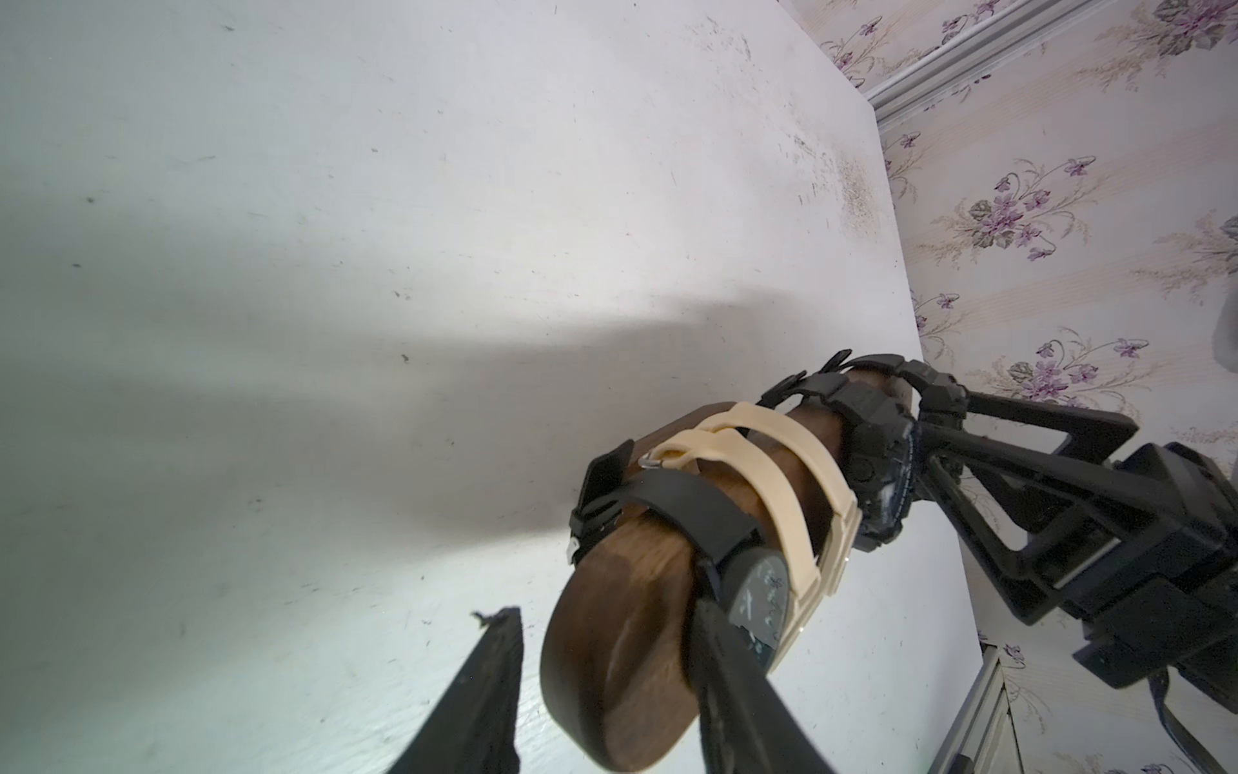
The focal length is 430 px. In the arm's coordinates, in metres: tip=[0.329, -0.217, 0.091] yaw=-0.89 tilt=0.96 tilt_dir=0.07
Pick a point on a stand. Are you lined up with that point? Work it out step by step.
Stand: at (617, 670)
Going straight down, the gripper lands at: (612, 627)
Gap right in the picture ≈ -0.002 m
Gap up in the picture ≈ -0.007 m
Picture right, in the arm's axes = (cos(yaw), sin(yaw)) = (cos(-0.89), sin(-0.89)) = (0.629, -0.777)
Picture up, in the arm's axes = (-sin(yaw), cos(yaw)) = (0.777, 0.629)
Move = gap right · picture right + gap up · picture up = -0.002 · (0.629, -0.777) + (-0.007) · (0.777, 0.629) = (-0.007, -0.003) m
Target = tip + move = (0.329, -0.217) + (-0.007, -0.003) = (0.322, -0.220) m
Distance to move = √((-0.007)² + (-0.003)²) = 0.008 m
Lined up (within 0.02 m)? 0.008 < 0.02, so yes
